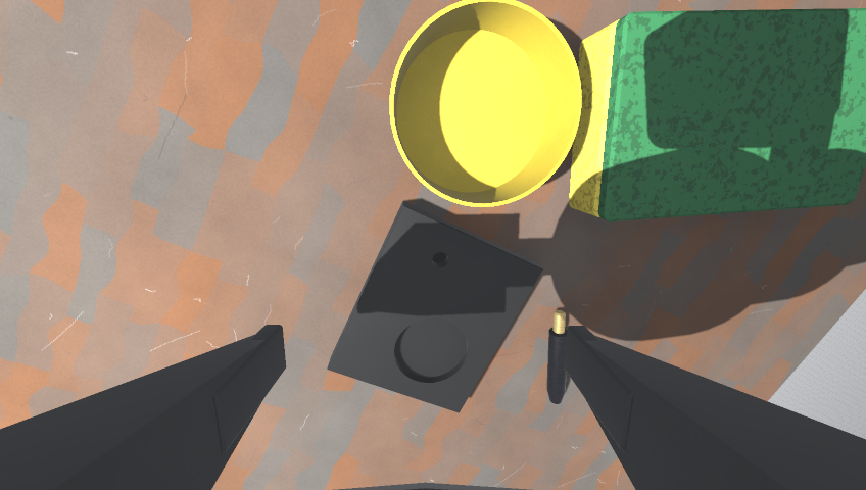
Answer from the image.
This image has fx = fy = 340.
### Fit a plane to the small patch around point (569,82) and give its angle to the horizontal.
about 89°

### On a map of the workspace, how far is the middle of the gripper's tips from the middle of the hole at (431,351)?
about 0.028 metres

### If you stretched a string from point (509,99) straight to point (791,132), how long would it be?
about 0.103 metres

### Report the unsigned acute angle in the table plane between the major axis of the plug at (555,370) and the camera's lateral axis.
about 86°

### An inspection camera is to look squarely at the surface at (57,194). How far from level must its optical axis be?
about 90°

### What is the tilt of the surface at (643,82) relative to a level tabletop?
about 0°

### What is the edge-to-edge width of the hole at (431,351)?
about 0.034 metres

